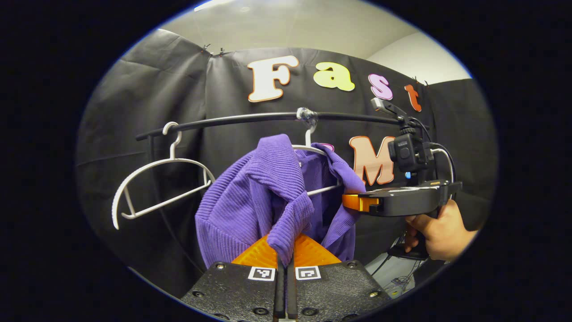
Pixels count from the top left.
How much farther than the purple garment located at (250, 197) is the surface at (231, 105) from the camera? Reply in plain English. Relative to the purple garment located at (250, 197), the surface at (231, 105) is further back by 45.2 cm.
does the black rail located at (250, 118) sit closer to the lens than the surface at (173, 112) does Yes
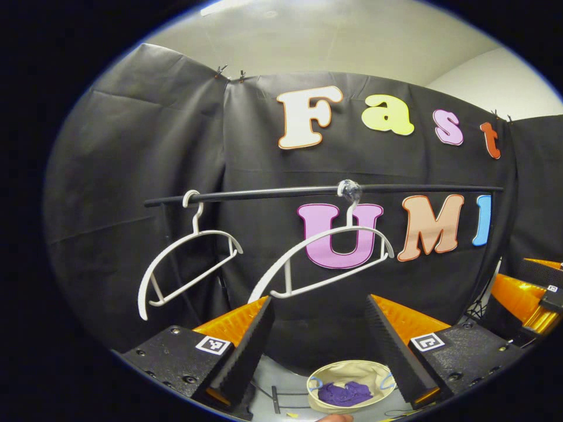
does the black rail located at (271, 193) sit closer to the lens than the surface at (340, 260) does Yes
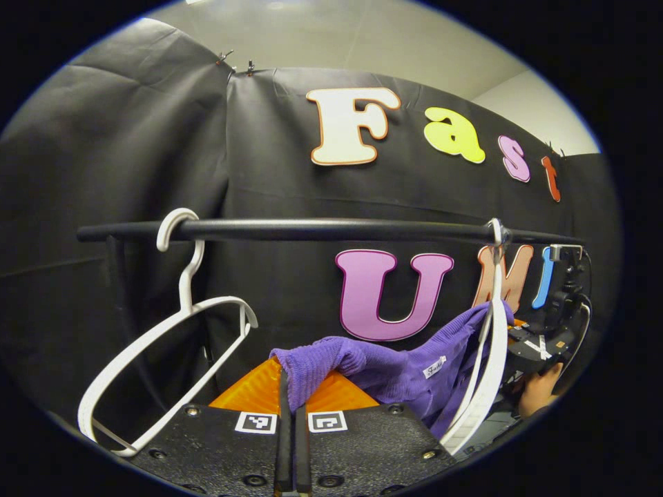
does the surface at (243, 357) sit closer to the lens than the surface at (322, 232) does No
